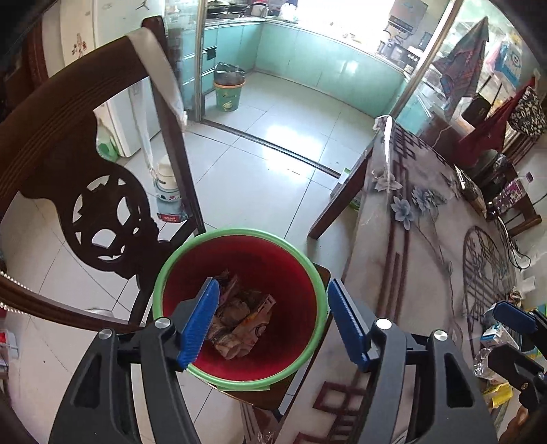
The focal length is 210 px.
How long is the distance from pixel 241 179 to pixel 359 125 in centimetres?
150.7

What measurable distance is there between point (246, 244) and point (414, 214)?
31.1 cm

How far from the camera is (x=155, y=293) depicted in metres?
0.247

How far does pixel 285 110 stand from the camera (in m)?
1.714

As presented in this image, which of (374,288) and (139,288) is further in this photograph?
(139,288)

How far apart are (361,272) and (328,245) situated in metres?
0.892

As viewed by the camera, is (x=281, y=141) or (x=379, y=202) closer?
(x=379, y=202)

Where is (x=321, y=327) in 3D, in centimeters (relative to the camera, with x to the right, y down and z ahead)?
(6.5, 13.2, 25.8)

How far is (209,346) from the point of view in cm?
36.5

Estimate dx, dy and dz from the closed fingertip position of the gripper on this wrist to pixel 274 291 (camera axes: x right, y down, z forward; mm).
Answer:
(1, 94, 298)

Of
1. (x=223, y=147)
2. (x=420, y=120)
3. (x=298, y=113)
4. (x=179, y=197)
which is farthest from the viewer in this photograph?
(x=298, y=113)

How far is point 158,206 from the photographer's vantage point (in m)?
0.464

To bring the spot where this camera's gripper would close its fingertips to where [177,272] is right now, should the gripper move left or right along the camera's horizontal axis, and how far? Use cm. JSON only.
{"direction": "left", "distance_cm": 14.7}

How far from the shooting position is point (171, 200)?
456 millimetres

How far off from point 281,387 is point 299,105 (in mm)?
2160

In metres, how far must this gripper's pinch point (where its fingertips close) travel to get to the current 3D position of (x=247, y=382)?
0.200

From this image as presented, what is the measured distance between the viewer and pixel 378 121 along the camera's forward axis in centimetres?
50.7

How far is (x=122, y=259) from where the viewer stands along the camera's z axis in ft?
1.010

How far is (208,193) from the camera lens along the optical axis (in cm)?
113.4

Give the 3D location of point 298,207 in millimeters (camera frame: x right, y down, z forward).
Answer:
(142, -133, 1211)

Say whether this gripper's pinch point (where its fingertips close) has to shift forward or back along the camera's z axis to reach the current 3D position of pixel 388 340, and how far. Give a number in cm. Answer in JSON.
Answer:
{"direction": "back", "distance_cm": 6.9}

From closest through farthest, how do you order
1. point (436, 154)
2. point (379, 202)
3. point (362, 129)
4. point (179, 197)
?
point (379, 202)
point (179, 197)
point (436, 154)
point (362, 129)

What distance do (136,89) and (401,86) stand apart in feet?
8.321

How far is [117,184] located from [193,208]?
229 millimetres

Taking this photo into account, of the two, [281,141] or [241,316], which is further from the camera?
[281,141]

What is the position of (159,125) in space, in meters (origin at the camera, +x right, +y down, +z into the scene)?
(-0.199, -0.182, 0.293)

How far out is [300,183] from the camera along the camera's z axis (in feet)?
4.278
